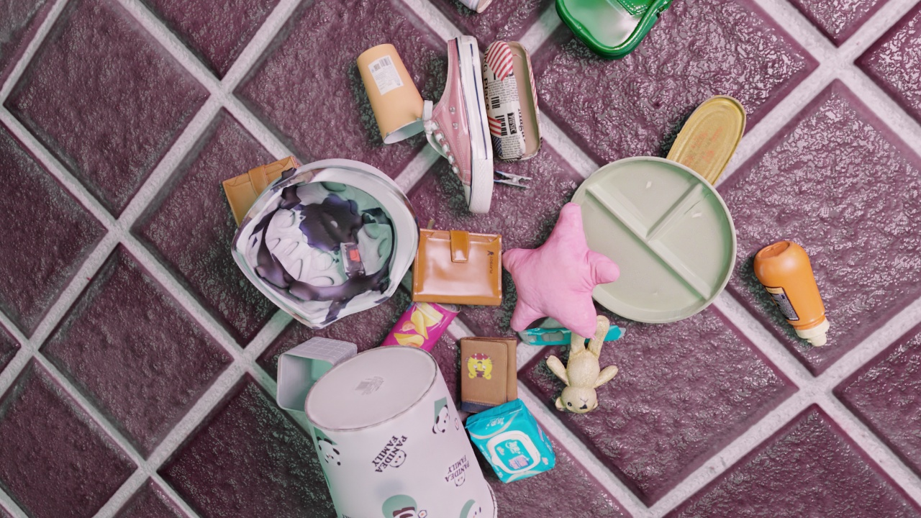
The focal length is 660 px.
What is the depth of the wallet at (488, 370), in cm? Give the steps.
Edge pixels: (478, 336), (478, 412)
True size ≈ 11.5 cm
Size in the image = 412 - 336 = 76 px
Depth = focal length × true size / size in the image = 660 × 11.5 / 76 = 99.9 cm
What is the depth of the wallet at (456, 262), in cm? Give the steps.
Edge pixels: (413, 268), (501, 268)
True size ≈ 12.8 cm
Size in the image = 501 - 413 = 88 px
Depth = focal length × true size / size in the image = 660 × 12.8 / 88 = 96.0 cm
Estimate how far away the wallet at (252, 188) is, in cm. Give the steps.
Edge pixels: (232, 215), (293, 155)
True size ≈ 13.3 cm
Size in the image = √((293 - 232)² + (215 - 155)²) = 86 px
Depth = focal length × true size / size in the image = 660 × 13.3 / 86 = 102.1 cm
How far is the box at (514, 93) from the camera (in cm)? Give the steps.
Edge pixels: (502, 40), (519, 160)
True size ≈ 16.5 cm
Size in the image = √((519 - 502)² + (160 - 40)²) = 121 px
Depth = focal length × true size / size in the image = 660 × 16.5 / 121 = 90.0 cm
